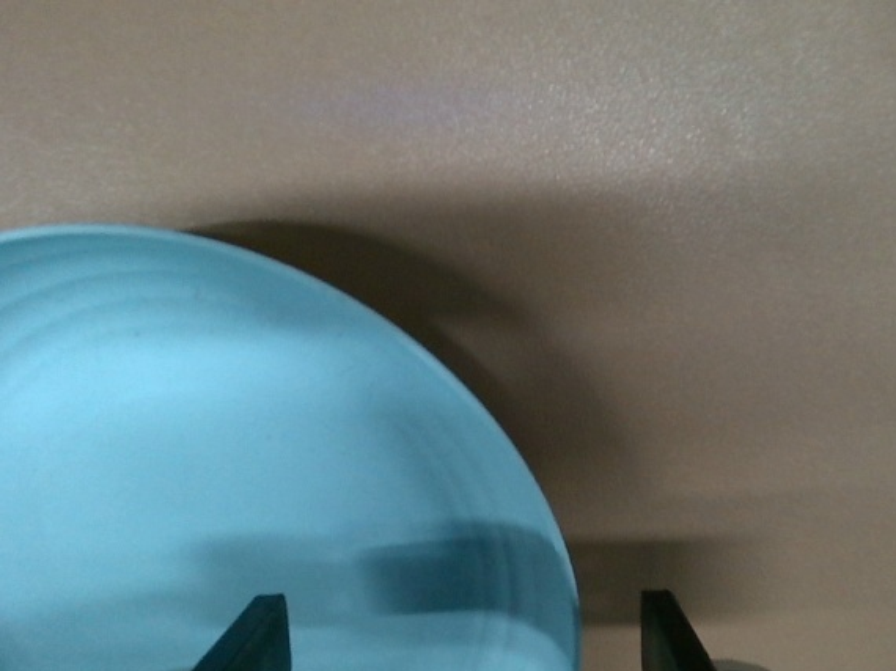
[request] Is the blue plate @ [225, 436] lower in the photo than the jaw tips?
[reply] No
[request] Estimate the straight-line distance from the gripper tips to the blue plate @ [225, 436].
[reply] Approx. 7.6 centimeters
